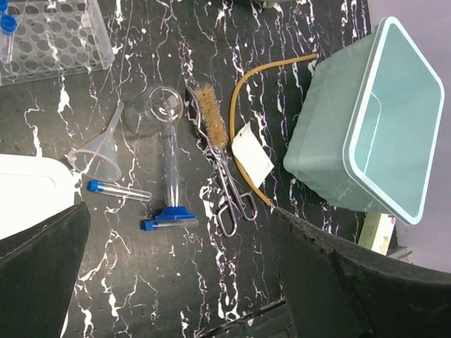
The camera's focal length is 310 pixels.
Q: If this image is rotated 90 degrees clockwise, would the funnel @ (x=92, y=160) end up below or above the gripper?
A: above
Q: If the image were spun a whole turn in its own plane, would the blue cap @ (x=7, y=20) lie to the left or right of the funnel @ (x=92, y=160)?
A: left
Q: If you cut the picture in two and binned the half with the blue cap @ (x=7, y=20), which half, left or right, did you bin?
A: left
